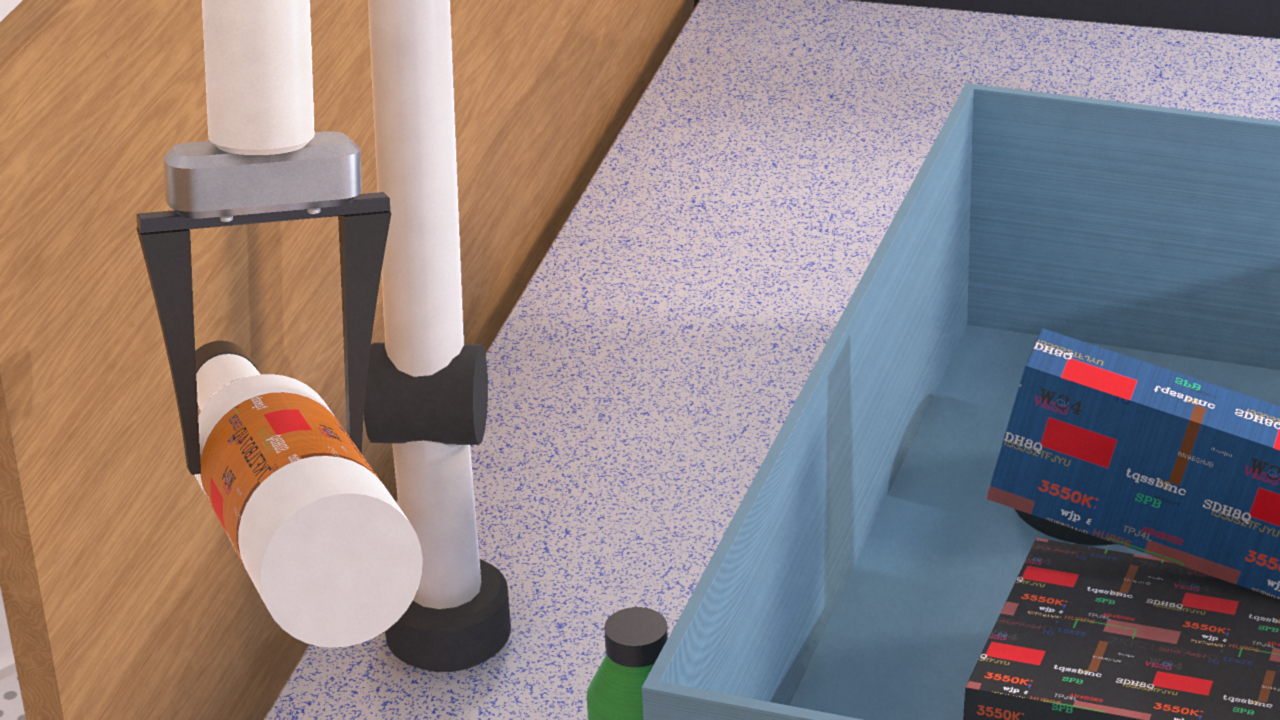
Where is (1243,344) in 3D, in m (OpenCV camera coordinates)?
(0.369, -0.009, 1.792)

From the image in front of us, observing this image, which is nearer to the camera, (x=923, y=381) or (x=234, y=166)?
(x=234, y=166)

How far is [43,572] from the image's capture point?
4.302 feet

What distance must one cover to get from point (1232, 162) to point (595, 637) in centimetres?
47.8

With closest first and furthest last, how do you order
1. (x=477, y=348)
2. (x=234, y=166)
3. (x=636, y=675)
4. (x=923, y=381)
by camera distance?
(x=234, y=166), (x=636, y=675), (x=477, y=348), (x=923, y=381)

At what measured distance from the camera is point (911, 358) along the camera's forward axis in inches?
67.13

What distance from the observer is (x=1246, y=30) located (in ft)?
7.152

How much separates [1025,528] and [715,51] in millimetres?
642

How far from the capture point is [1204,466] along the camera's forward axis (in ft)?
4.823

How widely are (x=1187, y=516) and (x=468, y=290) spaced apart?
21.38 inches

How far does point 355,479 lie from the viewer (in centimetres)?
107.0

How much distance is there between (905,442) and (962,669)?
20.1cm

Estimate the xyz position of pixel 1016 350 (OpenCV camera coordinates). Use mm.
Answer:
(234, -6, 1823)

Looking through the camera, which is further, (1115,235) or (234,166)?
(1115,235)

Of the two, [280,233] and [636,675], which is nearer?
[636,675]

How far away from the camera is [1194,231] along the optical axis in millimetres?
1762

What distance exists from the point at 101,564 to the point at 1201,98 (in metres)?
1.022

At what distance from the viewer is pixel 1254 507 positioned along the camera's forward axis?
1473mm

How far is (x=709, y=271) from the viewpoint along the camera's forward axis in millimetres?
1924

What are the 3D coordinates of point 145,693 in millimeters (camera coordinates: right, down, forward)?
(-242, 163, 1437)

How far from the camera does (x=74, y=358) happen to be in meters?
1.316

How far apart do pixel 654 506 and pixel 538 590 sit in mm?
101

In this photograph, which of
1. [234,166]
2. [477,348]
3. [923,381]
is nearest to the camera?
[234,166]
